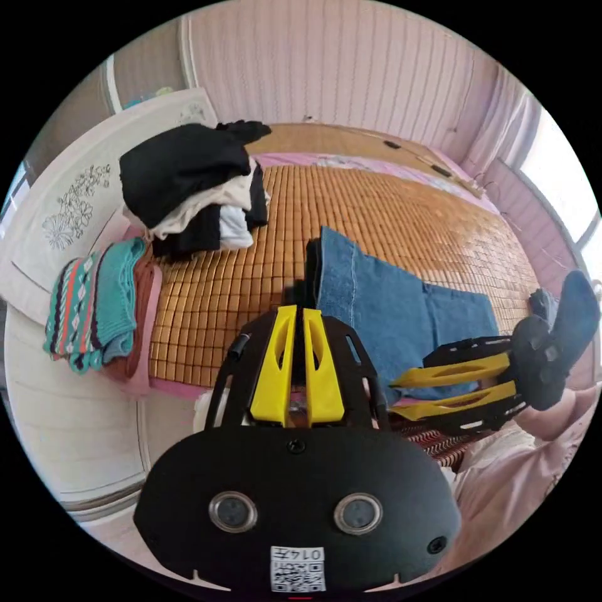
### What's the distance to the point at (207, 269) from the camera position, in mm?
Measured from the camera, the point at (207, 269) is 427 mm away.

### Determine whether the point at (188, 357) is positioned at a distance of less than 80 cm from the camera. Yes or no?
yes

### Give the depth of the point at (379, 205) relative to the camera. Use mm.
Relative to the camera, the point at (379, 205) sits at a depth of 558 mm.

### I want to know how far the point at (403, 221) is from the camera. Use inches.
The camera is separated from the point at (403, 221) by 20.9 in.

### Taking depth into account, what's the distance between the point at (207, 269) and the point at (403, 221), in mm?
A string stretched from the point at (207, 269) to the point at (403, 221) would measure 657 mm.

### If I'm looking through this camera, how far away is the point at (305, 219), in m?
The point at (305, 219) is at a depth of 0.507 m.

